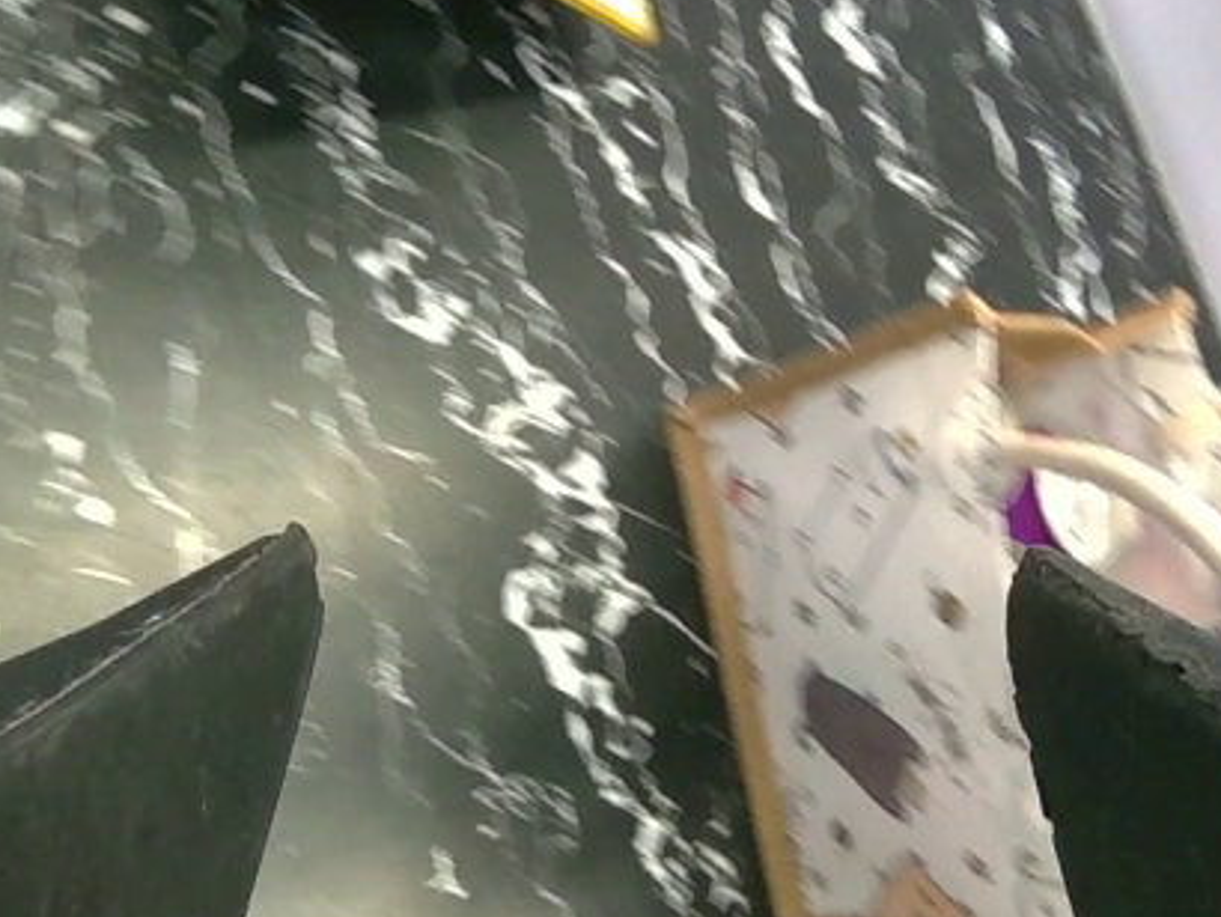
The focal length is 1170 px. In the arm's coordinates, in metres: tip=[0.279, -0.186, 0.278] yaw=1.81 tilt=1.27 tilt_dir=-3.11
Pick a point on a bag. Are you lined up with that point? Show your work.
Bag: at (874, 486)
Where the gripper would land, going straight down: (187, 707)
Gap right in the image ≈ 0.188 m
Gap up in the image ≈ 0.077 m
Image right, in the arm's axes = (cos(yaw), sin(yaw)) = (cos(1.81), sin(1.81)) = (-0.237, 0.972)
Image up, in the arm's axes = (-sin(yaw), cos(yaw)) = (-0.972, -0.237)
Move = gap right · image right + gap up · image up = 0.188 · (-0.237, 0.972) + 0.077 · (-0.972, -0.237) = (-0.119, 0.164) m
New position = tip + move = (0.279, -0.186) + (-0.119, 0.164) = (0.160, -0.022) m
Length of the move = √((-0.119)² + 0.164²) = 0.203 m
Lined up (within 0.02 m)? 0.203 ≥ 0.02, so no
